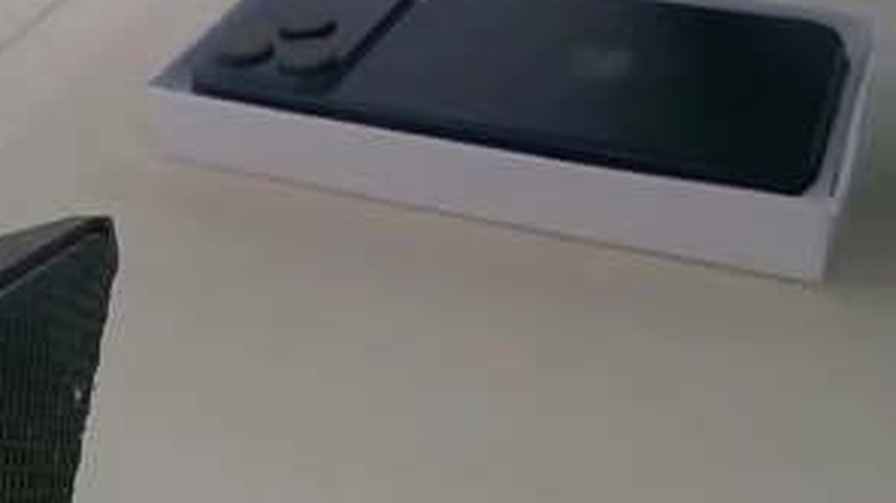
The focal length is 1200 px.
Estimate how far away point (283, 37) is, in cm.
31.6
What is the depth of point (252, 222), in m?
0.29
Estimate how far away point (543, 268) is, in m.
0.27
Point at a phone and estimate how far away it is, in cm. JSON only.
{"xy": [767, 89], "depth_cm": 27.9}
